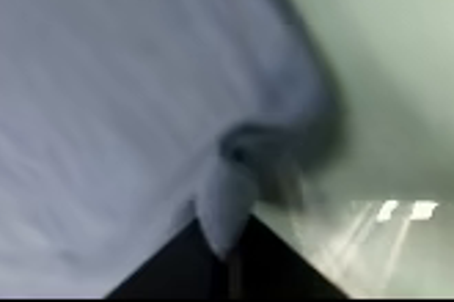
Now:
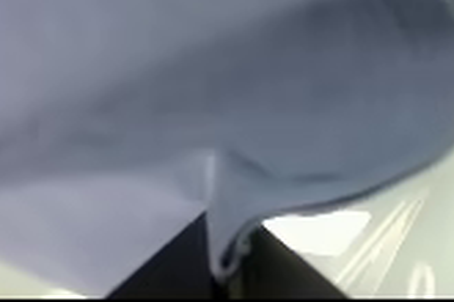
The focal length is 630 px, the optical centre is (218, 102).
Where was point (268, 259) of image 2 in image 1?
on the gripper
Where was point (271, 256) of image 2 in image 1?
on the gripper
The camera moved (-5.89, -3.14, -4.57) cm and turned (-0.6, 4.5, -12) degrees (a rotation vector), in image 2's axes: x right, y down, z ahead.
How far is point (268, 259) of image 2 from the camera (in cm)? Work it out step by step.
Match in image 1: it moves with the camera, so can't triangulate
Estimated depth ≈ 15.1 cm
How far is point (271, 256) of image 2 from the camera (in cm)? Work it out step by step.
Match in image 1: it moves with the camera, so can't triangulate
Estimated depth ≈ 15.2 cm
